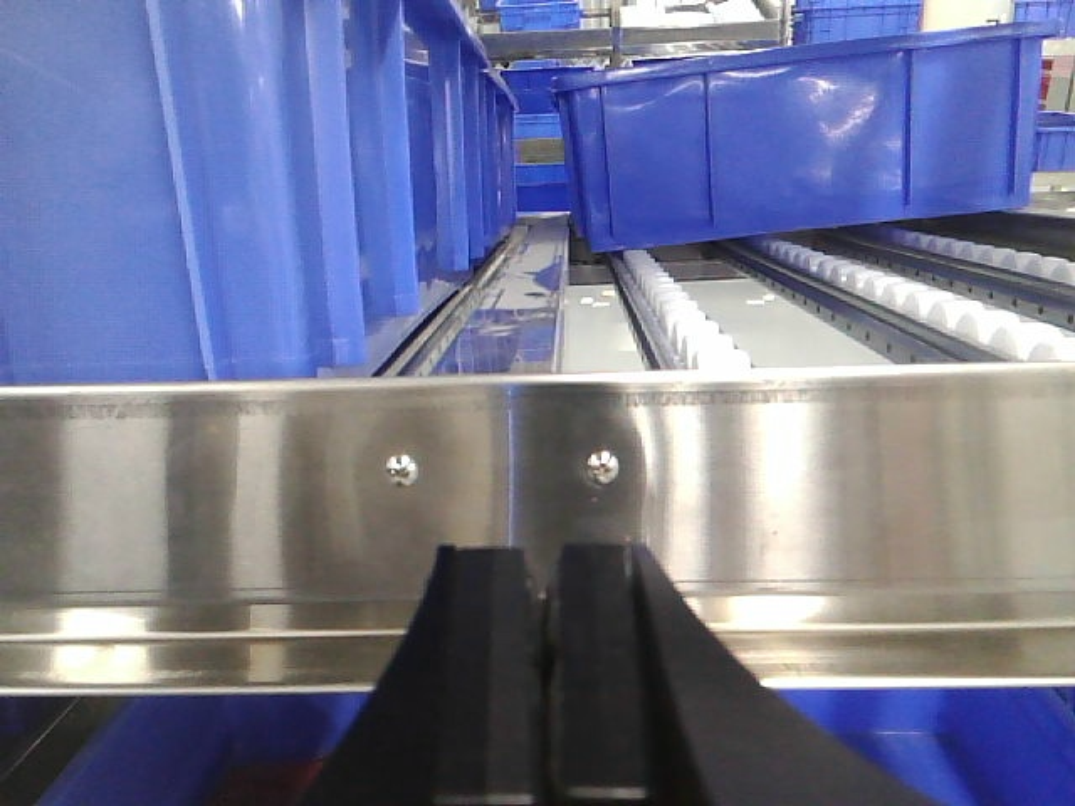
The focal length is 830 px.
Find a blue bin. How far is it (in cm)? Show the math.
Pixel: (785, 138)
Edge pixels: (803, 45), (822, 226)
Span in pixels = sqrt((822 - 803)**2 + (226 - 45)**2) = 182 px
True span ~ 16.6 cm
Distance from the camera = focal length * true span / span in pixels = 830 * 16.6 / 182 = 75.7 cm
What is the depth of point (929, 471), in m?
0.227
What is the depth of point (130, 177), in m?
0.225
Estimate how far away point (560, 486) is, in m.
0.233
